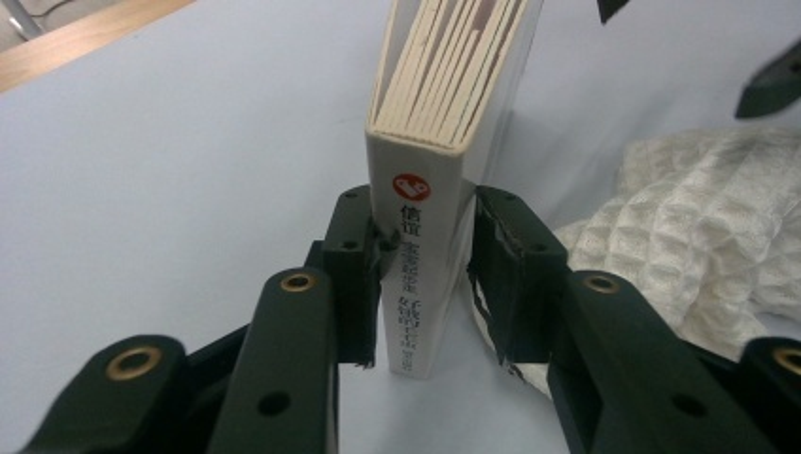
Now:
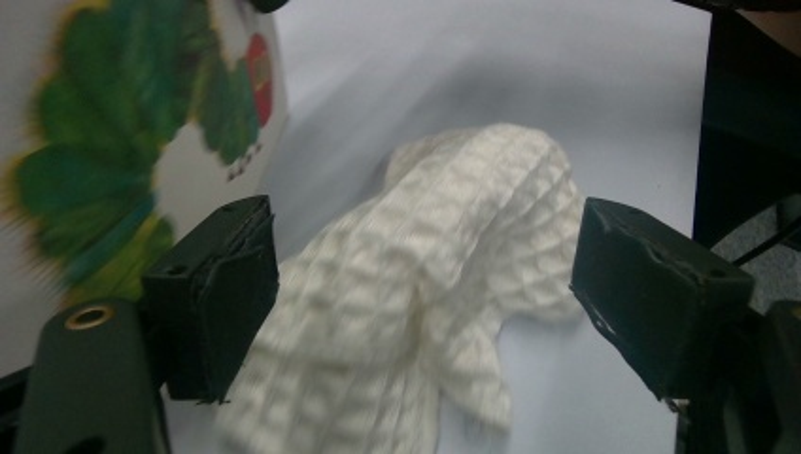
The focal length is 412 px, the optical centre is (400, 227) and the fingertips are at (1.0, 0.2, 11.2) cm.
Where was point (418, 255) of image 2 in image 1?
[731, 229]
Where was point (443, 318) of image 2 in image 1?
[737, 290]
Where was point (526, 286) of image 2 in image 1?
[793, 281]
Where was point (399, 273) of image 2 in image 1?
[702, 246]
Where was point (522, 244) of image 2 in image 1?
[795, 239]
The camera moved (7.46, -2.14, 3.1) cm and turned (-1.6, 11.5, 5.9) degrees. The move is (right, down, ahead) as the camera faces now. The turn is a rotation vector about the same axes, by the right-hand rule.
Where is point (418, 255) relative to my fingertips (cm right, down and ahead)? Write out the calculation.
Same point in image 1: (731, 229)
Lens distortion: small
Without the rotation = (731, 229) rotated by (1.6, -11.5, -5.9) degrees = (611, 192)
Shift in x = 611 - 418 = 193 px
Pixels from centre = 611 - 400 = 211 px
Depth = (focal length · move right - pixels from centre · move ahead) / shift = (412 · 7.46 - 211 · 3.1) / 193 = (3073.52 - 654.1) / 193 = 2419.42 / 193 = 12.5 cm
Right of the camera = (x - centre x) · depth / focal length = (418 - 400) · 12.5 / 412 = 0.5 cm
Down from the camera = (y - centre y) · depth / focal length = (255 - 227) · 12.5 / 412 = 0.8 cm
From the fingertips = (right, down, depth) - fingertips = (0.5, 0.8, 12.5) - (1.0, 0.2, 11.2) = (-0.5, 0.6, 1.3) cm
Is that point where the fingertips would close? maybe
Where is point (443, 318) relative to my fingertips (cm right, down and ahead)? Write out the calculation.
Same point in image 1: (737, 290)
Lens distortion: small
Without the rotation = (737, 290) rotated by (1.6, -11.5, -5.9) degrees = (620, 245)
Shift in x = 620 - 443 = 177 px
Pixels from centre = 620 - 400 = 220 px
Depth = (focal length · move right - pixels from centre · move ahead) / shift = (412 · 7.46 - 220 · 3.1) / 177 = (3073.52 - 682) / 177 = 2391.52 / 177 = 13.5 cm
Right of the camera = (x - centre x) · depth / focal length = (443 - 400) · 13.5 / 412 = 1.4 cm
Down from the camera = (y - centre y) · depth / focal length = (318 - 227) · 13.5 / 412 = 3.0 cm
From the fingertips = (right, down, depth) - fingertips = (1.4, 3.0, 13.5) - (1.0, 0.2, 11.2) = (0.4, 2.8, 2.3) cm
Is that point where the fingertips would close? no
